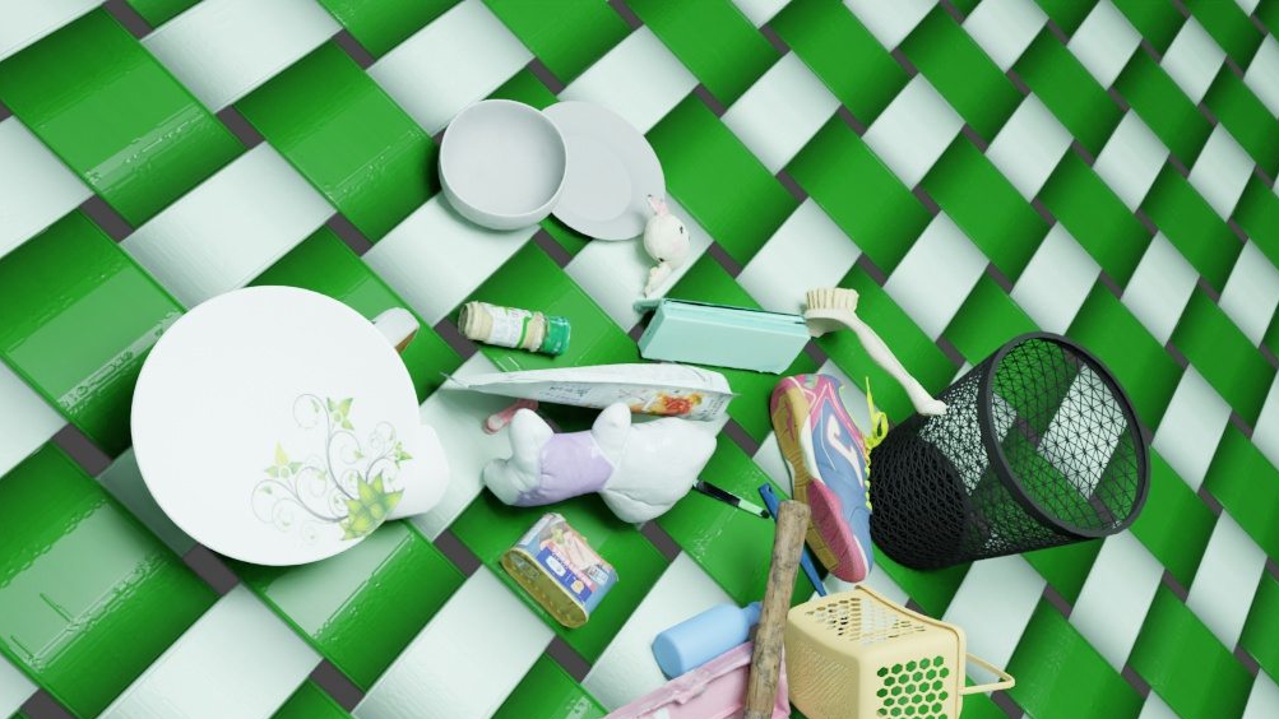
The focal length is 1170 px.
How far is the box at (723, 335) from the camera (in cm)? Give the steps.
Opposite edges: (646, 326), (806, 344)
Real span parallel to the image plane ≈ 17.6 cm
Apparent span = √((806 − 646)² + (344 − 326)²) = 161 px
Distance from the camera = focal length × real span ÷ apparent span = 1170 × 17.6 ÷ 161 = 127.9 cm
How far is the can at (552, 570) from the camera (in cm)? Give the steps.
Opposite edges: (524, 533), (597, 606)
Real span parallel to the image plane ≈ 9.7 cm
Apparent span = √((597 − 524)² + (606 − 533)²) = 103 px
Distance from the camera = focal length × real span ÷ apparent span = 1170 × 9.7 ÷ 103 = 110.2 cm
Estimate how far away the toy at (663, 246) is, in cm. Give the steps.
Opposite edges: (651, 194), (651, 298)
Real span parallel to the image plane ≈ 11.3 cm
Apparent span = 298 − 194 = 104 px
Distance from the camera = focal length × real span ÷ apparent span = 1170 × 11.3 ÷ 104 = 127.1 cm
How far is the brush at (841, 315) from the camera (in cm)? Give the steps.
Opposite edges: (819, 288), (920, 414)
Real span parallel to the image plane ≈ 17.5 cm
Apparent span = √((920 − 819)² + (414 − 288)²) = 161 px
Distance from the camera = focal length × real span ÷ apparent span = 1170 × 17.5 ÷ 161 = 127.2 cm
